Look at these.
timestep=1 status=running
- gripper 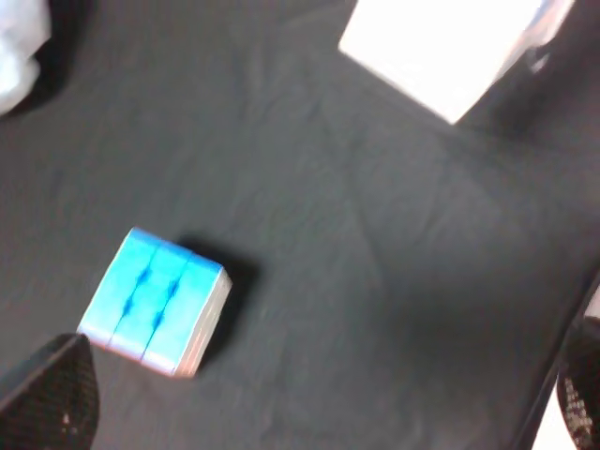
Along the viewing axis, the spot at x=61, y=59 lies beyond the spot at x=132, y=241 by 9.8 centimeters.
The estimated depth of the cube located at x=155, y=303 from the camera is 30.8 centimeters.
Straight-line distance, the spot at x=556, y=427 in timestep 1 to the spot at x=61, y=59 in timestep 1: 40.9 centimeters.
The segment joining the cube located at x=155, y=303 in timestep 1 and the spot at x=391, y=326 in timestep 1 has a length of 14.6 centimeters.
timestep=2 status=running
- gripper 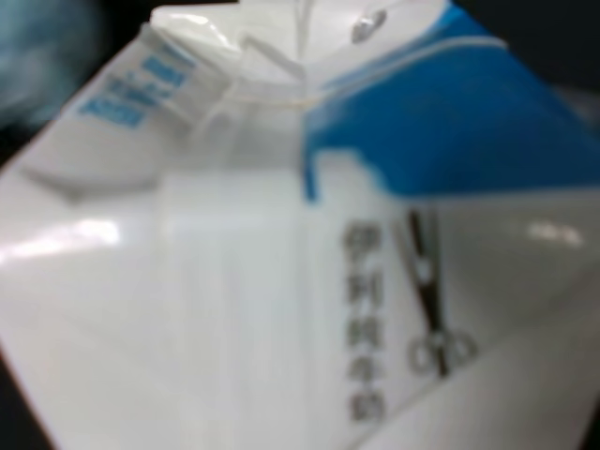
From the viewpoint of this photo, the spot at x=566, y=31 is 37.9 centimeters away.
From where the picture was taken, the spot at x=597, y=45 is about 37.5 centimeters away.
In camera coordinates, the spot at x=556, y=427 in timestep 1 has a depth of 33.9 centimeters.
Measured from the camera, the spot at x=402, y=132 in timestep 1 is 39.8 centimeters away.
